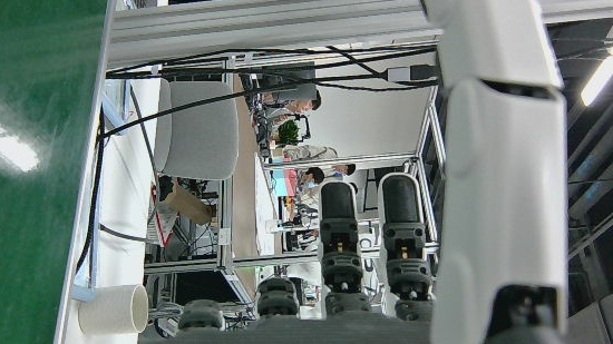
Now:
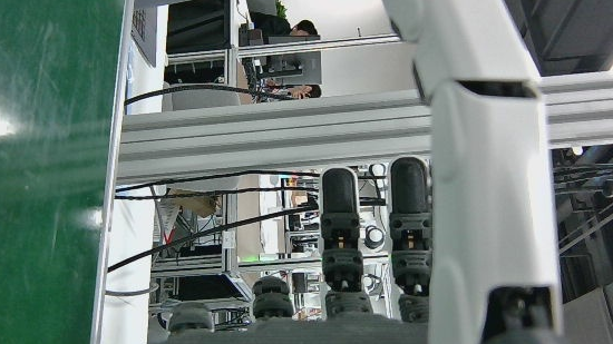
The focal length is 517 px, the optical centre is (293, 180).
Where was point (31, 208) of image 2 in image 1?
out of view
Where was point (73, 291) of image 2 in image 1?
[84, 31]
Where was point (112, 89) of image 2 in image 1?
out of view
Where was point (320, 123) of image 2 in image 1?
[287, 8]
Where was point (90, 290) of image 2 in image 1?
[97, 48]
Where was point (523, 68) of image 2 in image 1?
moved
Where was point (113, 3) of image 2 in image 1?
out of view
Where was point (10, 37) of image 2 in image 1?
out of view
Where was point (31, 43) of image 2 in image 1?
out of view
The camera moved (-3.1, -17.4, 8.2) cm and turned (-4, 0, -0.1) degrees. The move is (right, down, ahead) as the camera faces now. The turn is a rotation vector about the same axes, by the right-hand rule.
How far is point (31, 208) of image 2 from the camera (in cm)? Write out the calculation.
Match in image 1: out of view, so can't triangulate
Depth by eye ≈ 21.2 cm
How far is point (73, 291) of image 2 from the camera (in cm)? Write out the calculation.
Match in image 1: (84, 31)
Lens distortion: small
Corrected for the turn = (84, 31) rotated by (4, 0, 0.1) degrees = (79, -9)
Shift in y = -9 - 291 = -300 px
Pixels from centre = -9 - 180 = -189 px
Depth = (focal length · move down - pixels from centre · move ahead) / shift = (517 · (-17.4) - (-189) · 8.2) / (-300) = (-8995.8 - (-1549.8)) / (-300) = -7446 / (-300) = 24.8 cm
